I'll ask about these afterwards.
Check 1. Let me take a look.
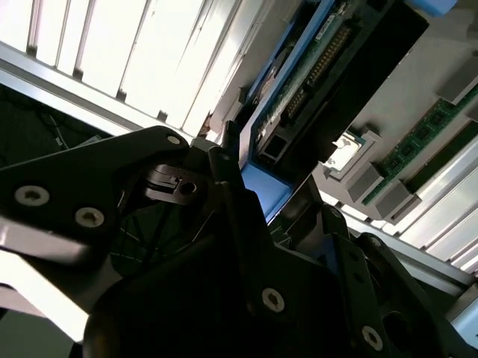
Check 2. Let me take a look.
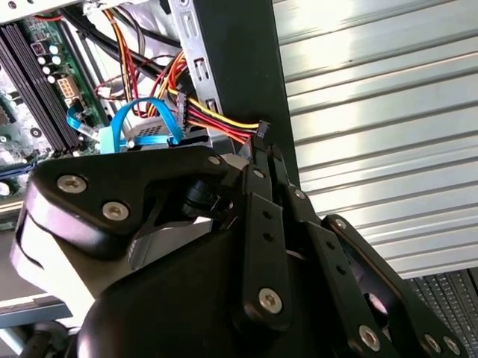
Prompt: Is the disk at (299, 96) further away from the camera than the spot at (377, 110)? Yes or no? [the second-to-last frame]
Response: No

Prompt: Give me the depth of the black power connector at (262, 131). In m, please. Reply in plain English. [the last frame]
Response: 0.154 m from the camera.

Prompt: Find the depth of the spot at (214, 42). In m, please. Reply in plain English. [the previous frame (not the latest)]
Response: Estimated at 0.237 m.

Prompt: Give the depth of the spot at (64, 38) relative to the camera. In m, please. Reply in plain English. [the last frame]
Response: 0.290 m or so.

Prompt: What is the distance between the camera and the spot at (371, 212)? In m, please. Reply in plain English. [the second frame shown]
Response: Looks like 0.426 m.

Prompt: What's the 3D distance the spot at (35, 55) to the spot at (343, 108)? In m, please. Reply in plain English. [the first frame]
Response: Approximately 0.269 m.

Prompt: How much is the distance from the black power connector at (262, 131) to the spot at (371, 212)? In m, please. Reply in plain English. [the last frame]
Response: Approximately 0.336 m.

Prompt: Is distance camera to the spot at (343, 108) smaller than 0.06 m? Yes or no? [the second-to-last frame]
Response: No

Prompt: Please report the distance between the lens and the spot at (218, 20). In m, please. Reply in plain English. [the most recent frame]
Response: Roughly 0.141 m from the viewpoint.

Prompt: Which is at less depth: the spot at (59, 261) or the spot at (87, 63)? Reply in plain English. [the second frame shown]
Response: The closer one is the spot at (59, 261).

